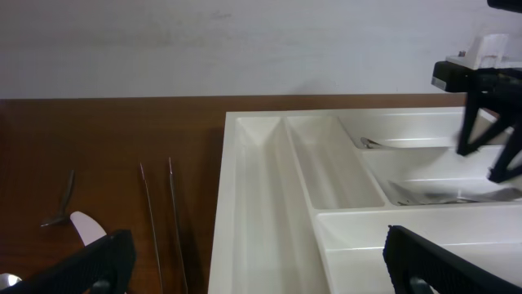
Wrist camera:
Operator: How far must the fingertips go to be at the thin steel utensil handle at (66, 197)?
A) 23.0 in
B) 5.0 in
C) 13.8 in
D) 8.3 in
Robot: C
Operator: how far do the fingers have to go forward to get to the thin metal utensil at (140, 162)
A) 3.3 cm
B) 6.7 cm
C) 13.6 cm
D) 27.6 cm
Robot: D
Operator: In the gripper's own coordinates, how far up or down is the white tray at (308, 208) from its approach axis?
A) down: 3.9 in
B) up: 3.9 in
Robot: A
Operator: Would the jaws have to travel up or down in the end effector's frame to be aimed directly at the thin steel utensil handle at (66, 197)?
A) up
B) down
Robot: B
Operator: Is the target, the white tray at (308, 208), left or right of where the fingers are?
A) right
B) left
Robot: A
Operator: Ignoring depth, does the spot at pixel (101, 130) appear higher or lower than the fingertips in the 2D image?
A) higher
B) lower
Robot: A
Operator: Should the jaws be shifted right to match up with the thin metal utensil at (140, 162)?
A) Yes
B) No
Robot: B
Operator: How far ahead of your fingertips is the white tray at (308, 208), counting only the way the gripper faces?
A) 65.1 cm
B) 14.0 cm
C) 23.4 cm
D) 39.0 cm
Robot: B
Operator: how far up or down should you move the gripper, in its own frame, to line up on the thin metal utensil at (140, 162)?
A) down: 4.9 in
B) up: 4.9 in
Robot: A
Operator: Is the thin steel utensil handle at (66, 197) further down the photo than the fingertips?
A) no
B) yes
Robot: A
